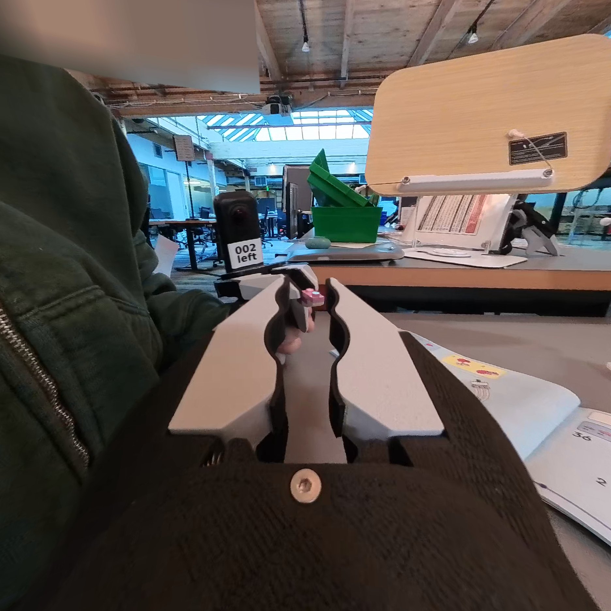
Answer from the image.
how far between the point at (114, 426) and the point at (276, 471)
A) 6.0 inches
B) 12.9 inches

A

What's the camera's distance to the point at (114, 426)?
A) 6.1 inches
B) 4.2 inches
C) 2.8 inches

A

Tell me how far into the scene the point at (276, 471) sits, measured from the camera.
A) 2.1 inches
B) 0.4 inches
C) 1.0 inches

A

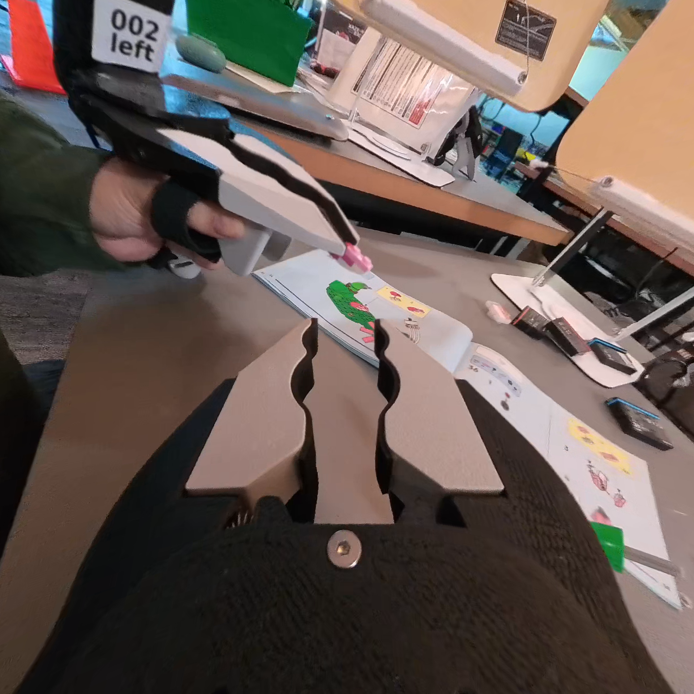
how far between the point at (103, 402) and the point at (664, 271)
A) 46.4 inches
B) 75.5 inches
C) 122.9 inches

B

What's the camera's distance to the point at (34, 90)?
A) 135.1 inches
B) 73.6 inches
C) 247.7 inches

B

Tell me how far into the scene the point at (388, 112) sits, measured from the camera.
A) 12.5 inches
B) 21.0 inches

B

